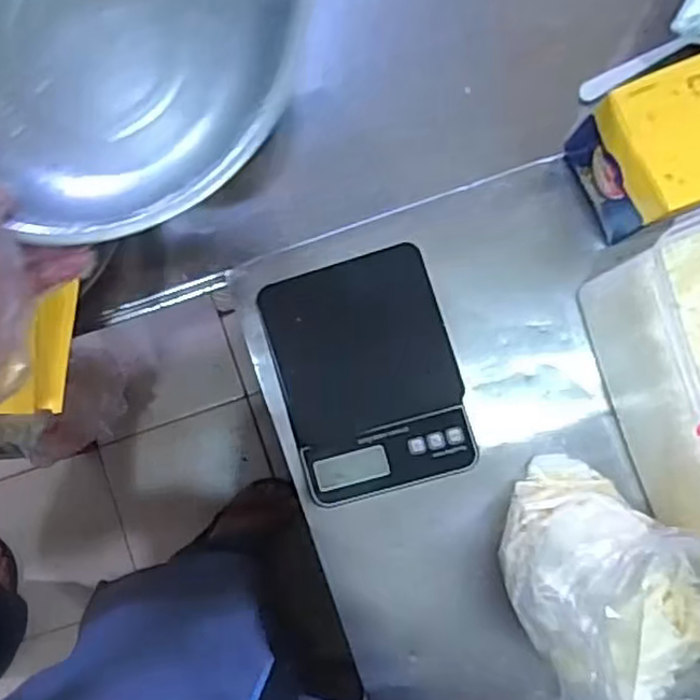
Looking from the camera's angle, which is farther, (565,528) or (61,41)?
(565,528)

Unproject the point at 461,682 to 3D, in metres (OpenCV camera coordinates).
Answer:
(0.079, 0.252, 0.536)

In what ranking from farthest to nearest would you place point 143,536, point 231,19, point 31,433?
point 143,536 → point 31,433 → point 231,19

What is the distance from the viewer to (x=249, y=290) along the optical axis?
0.553 metres

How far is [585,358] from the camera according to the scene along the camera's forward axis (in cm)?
58.5

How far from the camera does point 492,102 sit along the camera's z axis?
0.635 meters

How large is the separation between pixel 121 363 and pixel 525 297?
0.826 meters

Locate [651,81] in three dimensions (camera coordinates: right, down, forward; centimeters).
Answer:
(19.2, -17.7, 54.4)

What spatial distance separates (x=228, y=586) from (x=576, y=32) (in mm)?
584

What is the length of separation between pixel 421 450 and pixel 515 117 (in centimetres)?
29.0

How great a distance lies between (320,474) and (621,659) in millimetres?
224

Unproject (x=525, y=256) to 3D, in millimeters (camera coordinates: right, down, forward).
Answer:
(128, -69, 598)

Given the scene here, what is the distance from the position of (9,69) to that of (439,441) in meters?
0.398

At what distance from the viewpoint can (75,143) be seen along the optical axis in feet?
1.436

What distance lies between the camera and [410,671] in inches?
21.13

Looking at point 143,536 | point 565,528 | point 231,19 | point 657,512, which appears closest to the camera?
point 231,19

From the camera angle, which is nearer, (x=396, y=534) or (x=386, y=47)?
(x=396, y=534)

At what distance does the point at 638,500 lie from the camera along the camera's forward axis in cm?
57.4

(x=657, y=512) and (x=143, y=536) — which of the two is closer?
(x=657, y=512)

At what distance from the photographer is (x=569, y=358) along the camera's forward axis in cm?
58.8

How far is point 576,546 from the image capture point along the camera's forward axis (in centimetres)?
48.6

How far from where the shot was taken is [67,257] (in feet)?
1.298

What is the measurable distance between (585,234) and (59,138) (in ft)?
1.318
